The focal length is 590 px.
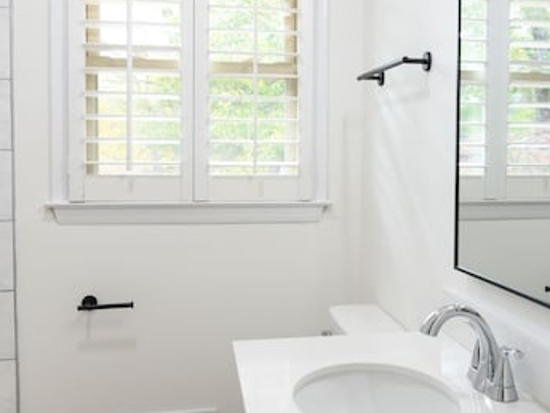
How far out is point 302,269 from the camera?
2.36m

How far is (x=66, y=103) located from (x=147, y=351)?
97cm

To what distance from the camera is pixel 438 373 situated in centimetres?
128

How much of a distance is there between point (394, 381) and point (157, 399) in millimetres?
1269

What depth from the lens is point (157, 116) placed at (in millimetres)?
2175

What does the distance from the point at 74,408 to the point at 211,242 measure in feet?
2.54

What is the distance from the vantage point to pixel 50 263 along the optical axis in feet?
7.31

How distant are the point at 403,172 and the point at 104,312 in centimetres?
122

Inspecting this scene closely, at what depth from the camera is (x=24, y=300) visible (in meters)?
2.23

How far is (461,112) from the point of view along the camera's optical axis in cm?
142

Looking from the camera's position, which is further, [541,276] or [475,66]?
[475,66]

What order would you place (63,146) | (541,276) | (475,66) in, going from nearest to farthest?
(541,276) → (475,66) → (63,146)

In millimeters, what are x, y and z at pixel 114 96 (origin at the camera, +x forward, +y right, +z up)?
(2160, -582, 401)

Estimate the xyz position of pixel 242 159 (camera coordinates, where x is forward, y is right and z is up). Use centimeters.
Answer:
(225, -12, 18)

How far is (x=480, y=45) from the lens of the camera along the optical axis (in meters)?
1.33

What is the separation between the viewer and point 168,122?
219 cm

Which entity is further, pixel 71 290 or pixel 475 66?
pixel 71 290

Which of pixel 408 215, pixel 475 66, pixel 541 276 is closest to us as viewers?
pixel 541 276

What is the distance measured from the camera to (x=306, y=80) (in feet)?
7.42

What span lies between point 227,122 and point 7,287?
3.23 feet

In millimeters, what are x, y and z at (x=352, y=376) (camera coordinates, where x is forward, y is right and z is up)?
(1344, 175, -377)

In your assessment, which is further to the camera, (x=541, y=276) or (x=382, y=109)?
(x=382, y=109)

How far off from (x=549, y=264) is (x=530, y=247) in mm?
71
